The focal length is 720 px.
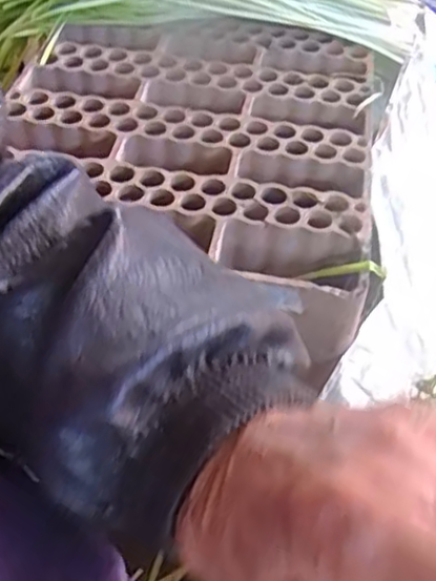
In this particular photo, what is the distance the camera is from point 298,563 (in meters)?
0.18

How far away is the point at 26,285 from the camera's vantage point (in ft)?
0.81

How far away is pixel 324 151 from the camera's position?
1.983 feet

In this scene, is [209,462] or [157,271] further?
[157,271]

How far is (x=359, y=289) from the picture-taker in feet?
1.69

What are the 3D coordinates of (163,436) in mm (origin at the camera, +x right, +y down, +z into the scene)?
(-17, 45, 225)

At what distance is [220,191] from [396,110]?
0.29 m

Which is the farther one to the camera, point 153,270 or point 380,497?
point 153,270

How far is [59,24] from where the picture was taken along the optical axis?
711 mm

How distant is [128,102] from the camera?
64.1 centimetres

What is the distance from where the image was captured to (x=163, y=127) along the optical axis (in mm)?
616

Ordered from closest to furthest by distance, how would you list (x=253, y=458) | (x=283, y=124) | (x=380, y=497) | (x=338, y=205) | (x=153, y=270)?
(x=380, y=497) → (x=253, y=458) → (x=153, y=270) → (x=338, y=205) → (x=283, y=124)

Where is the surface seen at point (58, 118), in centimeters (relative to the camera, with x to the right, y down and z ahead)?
(-14.1, -15.2, 62.8)

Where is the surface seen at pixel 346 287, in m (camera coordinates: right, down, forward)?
(0.094, -0.002, 0.523)

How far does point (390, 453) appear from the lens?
17.4 cm

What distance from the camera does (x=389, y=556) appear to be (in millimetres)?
160

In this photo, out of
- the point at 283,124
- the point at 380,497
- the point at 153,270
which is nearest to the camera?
the point at 380,497

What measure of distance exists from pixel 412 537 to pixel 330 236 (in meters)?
0.40

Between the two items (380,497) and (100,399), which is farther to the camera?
(100,399)

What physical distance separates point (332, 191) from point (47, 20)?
358 millimetres

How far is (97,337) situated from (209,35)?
573mm

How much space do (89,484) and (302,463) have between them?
78 mm

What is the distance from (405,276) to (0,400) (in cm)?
51.2
